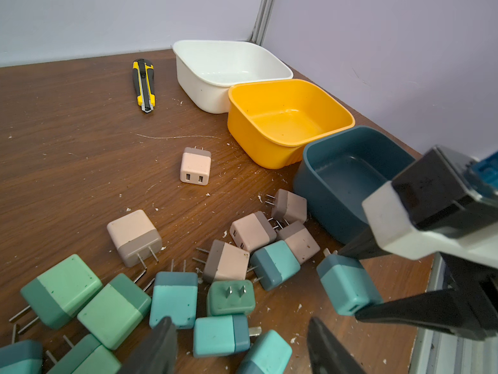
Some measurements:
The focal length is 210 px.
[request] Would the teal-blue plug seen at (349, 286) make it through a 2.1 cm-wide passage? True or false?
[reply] False
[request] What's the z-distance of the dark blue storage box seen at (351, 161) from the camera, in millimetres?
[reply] Its depth is about 454 mm.
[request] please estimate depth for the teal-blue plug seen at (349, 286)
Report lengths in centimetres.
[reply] Close to 18.5 cm.
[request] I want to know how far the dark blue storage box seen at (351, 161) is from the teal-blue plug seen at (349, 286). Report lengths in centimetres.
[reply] The distance is about 33.8 cm.
